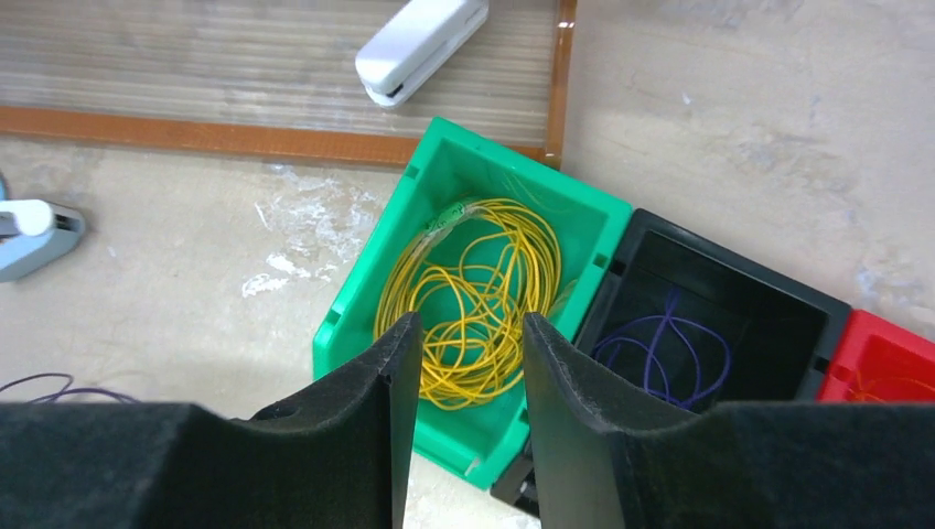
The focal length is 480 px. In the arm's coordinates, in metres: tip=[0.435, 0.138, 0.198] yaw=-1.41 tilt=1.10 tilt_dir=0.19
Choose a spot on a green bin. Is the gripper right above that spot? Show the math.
Green bin: pixel (364, 298)
Spot straight below the gripper: (488, 347)
Error right in the image ≈ -0.067 m
Error up in the image ≈ 0.024 m
Image right, in the arm's axes = (cos(yaw), sin(yaw)) = (cos(-1.41), sin(-1.41)) = (0.160, -0.987)
Image up, in the arm's axes = (-sin(yaw), cos(yaw)) = (0.987, 0.160)
Move = error right × image right + error up × image up = -0.067 × (0.160, -0.987) + 0.024 × (0.987, 0.160) = (0.013, 0.070) m
Target = tip + move = (0.435, 0.138) + (0.013, 0.070) = (0.448, 0.208) m
Length of the move = √(0.013² + 0.070²) = 0.071 m
Lined up (within 0.02 m)? 0.071 ≥ 0.02, so no
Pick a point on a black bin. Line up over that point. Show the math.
Black bin: pixel (772, 298)
Spot straight below the gripper: (488, 347)
Error right in the image ≈ 0.154 m
Error up in the image ≈ 0.023 m
Image right, in the arm's axes = (cos(yaw), sin(yaw)) = (cos(-1.41), sin(-1.41)) = (0.160, -0.987)
Image up, in the arm's axes = (-sin(yaw), cos(yaw)) = (0.987, 0.160)
Move = error right × image right + error up × image up = 0.154 × (0.160, -0.987) + 0.023 × (0.987, 0.160) = (0.047, -0.148) m
Target = tip + move = (0.435, 0.138) + (0.047, -0.148) = (0.482, -0.010) m
Length of the move = √(0.047² + (-0.148)²) = 0.155 m
Already lined up (within 0.02 m)? 0.155 ≥ 0.02, so no
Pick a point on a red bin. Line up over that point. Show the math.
Red bin: pixel (893, 353)
Spot straight below the gripper: (488, 347)
Error right in the image ≈ 0.211 m
Error up in the image ≈ -0.007 m
Image right, in the arm's axes = (cos(yaw), sin(yaw)) = (cos(-1.41), sin(-1.41)) = (0.160, -0.987)
Image up, in the arm's axes = (-sin(yaw), cos(yaw)) = (0.987, 0.160)
Move = error right × image right + error up × image up = 0.211 × (0.160, -0.987) + (-0.007) × (0.987, 0.160) = (0.027, -0.209) m
Target = tip + move = (0.435, 0.138) + (0.027, -0.209) = (0.462, -0.071) m
Length of the move = √(0.027² + (-0.209)²) = 0.211 m
Already lined up (within 0.02 m)? 0.211 ≥ 0.02, so no
